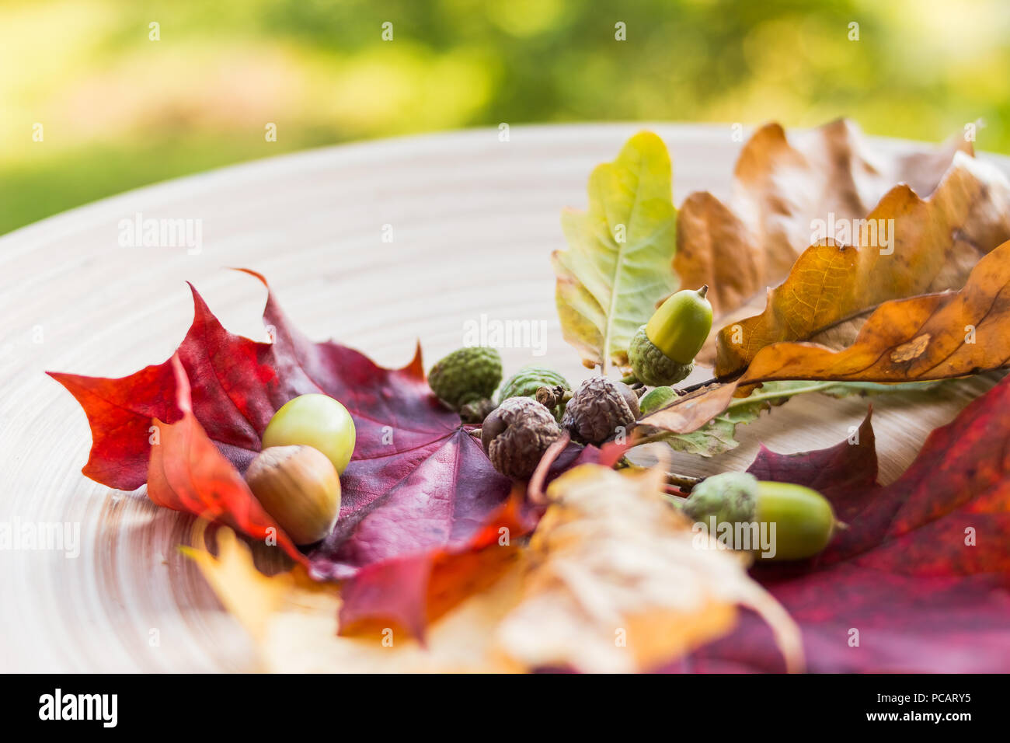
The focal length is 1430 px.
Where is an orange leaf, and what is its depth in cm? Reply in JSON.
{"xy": [788, 205], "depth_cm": 37.9}
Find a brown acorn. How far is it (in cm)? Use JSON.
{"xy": [518, 436], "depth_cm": 29.2}
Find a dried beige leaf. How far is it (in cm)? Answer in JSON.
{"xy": [627, 580], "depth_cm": 24.6}
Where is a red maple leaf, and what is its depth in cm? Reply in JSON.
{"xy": [233, 413], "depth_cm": 31.1}
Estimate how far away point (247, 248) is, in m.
0.431
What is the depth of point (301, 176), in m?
0.469
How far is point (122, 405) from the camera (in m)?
0.295
